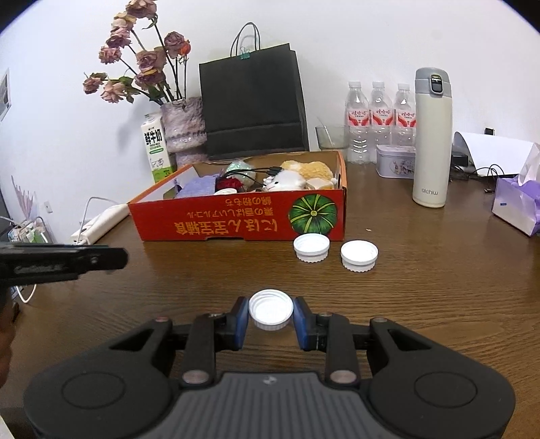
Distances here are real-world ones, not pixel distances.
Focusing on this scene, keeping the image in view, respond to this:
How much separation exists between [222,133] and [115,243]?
373 mm

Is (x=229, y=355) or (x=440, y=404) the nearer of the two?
(x=440, y=404)

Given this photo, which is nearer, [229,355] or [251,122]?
[229,355]

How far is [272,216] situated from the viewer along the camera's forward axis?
30.2 centimetres

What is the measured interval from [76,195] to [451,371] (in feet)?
4.76

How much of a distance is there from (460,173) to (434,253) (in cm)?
41.0

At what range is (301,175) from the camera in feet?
1.36

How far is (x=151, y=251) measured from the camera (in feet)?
1.14

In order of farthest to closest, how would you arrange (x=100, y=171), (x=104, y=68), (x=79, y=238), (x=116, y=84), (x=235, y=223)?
(x=100, y=171) > (x=104, y=68) > (x=116, y=84) > (x=79, y=238) > (x=235, y=223)

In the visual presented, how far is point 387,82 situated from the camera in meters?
0.50

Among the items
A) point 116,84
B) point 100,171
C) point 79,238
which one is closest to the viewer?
point 79,238

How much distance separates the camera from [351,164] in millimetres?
609

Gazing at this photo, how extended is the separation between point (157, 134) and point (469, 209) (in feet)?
2.59

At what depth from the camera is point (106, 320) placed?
0.23 m

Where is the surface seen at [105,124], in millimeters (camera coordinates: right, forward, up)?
(-661, 753, 472)

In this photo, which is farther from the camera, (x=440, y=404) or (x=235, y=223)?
(x=235, y=223)

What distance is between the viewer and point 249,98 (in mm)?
527

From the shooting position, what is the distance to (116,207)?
1.605 feet

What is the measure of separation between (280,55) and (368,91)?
0.24m

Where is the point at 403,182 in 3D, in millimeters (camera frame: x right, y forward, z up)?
(276, 466, 128)

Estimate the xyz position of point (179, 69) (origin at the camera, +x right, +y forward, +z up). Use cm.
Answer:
(-26.4, 55.5, 49.7)

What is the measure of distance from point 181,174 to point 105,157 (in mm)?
653

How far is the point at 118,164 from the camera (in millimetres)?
837
